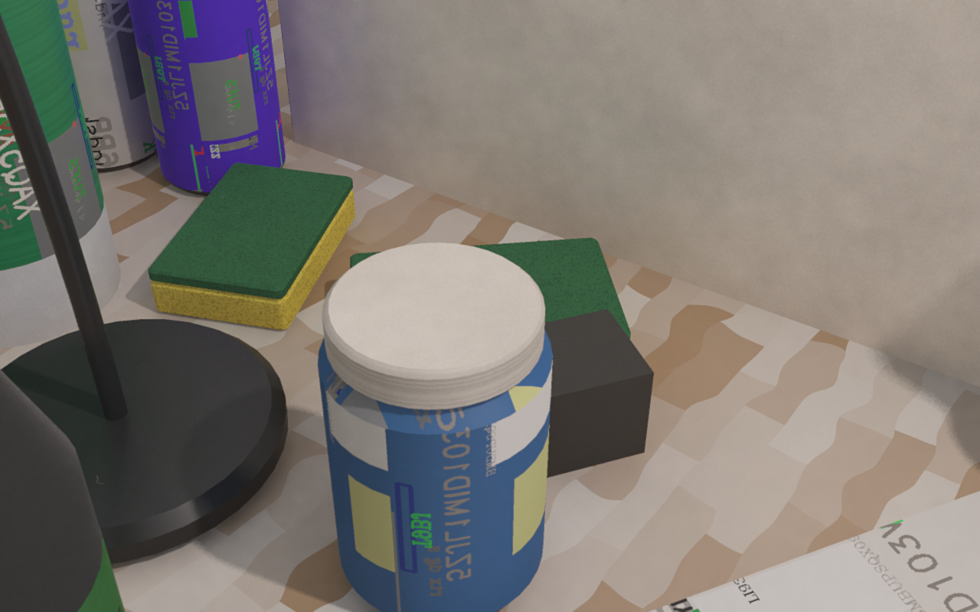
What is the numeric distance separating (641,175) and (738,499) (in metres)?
0.163

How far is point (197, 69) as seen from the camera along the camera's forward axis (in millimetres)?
548

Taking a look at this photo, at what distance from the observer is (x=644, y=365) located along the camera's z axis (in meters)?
0.425

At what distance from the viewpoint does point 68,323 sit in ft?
1.654

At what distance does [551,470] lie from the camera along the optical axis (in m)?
0.434

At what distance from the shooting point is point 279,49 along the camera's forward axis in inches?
29.12

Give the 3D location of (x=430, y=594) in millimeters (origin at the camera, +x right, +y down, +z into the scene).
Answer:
(-19, 92, 365)

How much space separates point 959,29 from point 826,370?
15.1cm

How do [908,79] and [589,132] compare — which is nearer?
[908,79]

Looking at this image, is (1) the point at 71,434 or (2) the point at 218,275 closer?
(1) the point at 71,434

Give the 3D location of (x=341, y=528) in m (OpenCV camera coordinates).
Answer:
(-0.049, 0.073, 0.374)

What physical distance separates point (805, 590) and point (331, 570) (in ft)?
0.540

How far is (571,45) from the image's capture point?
50.4 cm

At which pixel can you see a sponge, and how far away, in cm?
[254,246], 51.7 cm

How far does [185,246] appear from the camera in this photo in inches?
20.33

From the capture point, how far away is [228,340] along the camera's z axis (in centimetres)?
47.2

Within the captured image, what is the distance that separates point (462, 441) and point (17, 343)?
0.262 meters
